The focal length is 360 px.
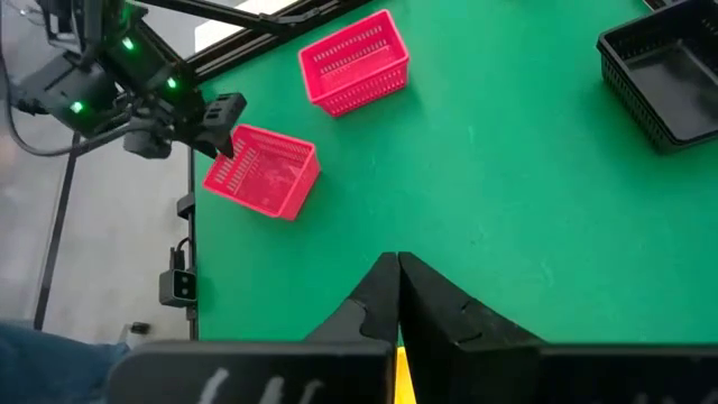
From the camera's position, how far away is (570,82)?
1.496ft

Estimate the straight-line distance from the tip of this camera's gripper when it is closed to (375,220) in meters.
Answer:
0.366

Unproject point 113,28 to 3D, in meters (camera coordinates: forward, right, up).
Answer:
(0.363, -0.248, 0.177)

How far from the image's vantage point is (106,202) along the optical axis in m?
2.037

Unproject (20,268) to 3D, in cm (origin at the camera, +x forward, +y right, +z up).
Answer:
(204.3, -192.4, -36.9)

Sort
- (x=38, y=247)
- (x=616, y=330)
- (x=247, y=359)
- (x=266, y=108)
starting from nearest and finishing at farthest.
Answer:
(x=247, y=359)
(x=616, y=330)
(x=266, y=108)
(x=38, y=247)

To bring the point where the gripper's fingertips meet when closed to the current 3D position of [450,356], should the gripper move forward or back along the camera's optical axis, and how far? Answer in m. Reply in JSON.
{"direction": "back", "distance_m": 0.048}

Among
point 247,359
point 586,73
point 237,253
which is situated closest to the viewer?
point 247,359

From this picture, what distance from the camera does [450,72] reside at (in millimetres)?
526

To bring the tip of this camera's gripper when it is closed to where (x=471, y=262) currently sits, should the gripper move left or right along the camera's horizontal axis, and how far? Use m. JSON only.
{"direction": "right", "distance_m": 0.118}

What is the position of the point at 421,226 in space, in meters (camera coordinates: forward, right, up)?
(0.450, 0.077, -0.028)

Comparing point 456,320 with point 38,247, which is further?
point 38,247

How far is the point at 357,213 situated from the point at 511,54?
0.308 metres

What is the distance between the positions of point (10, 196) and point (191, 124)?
284.6 cm

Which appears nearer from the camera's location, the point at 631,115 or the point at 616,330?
the point at 616,330

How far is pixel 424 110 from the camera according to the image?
0.515m

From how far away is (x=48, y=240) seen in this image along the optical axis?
2.071m

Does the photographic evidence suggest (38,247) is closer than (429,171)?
No

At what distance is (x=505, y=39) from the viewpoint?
0.515 meters

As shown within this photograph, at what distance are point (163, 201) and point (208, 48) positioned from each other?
1.395 m

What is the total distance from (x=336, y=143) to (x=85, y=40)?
31.0 cm

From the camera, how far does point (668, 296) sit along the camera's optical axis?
0.340 meters

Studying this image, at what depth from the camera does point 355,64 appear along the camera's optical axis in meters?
0.585

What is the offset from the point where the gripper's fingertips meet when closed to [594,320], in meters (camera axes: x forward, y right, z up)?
(0.243, 0.219, -0.096)

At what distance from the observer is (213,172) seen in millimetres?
539

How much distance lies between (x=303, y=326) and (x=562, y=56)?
484 millimetres

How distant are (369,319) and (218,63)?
0.760 meters
